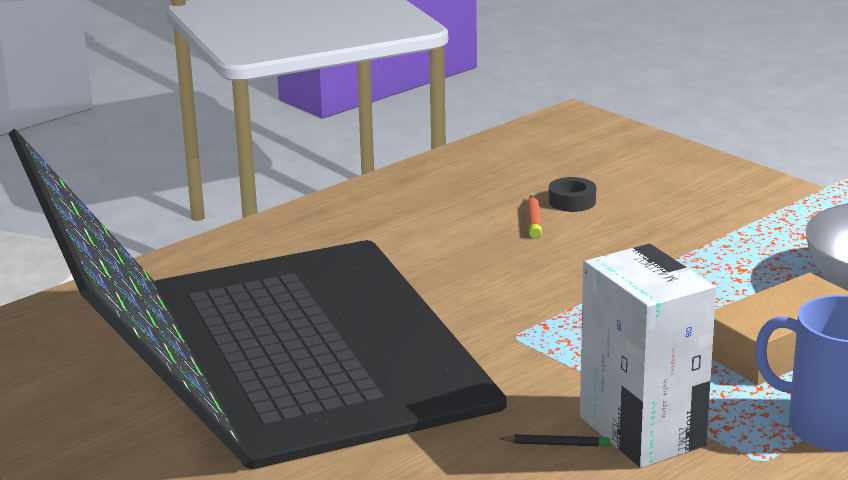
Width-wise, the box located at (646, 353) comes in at 11cm.
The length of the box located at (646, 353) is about 19cm.
